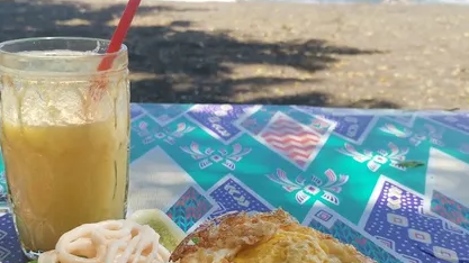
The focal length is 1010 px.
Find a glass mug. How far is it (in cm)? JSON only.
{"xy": [50, 136], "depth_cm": 58.8}
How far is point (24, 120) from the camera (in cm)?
58.8
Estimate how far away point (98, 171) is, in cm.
60.5
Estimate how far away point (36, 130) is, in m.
0.59
